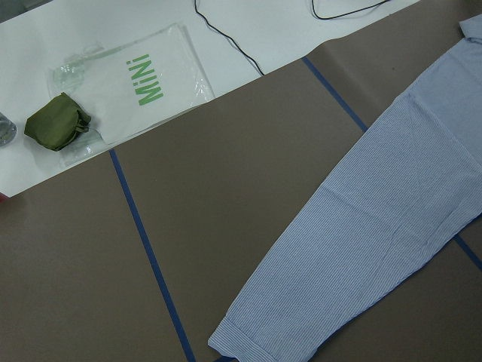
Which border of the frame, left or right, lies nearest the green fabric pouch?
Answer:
left
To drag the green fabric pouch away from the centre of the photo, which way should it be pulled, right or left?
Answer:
left
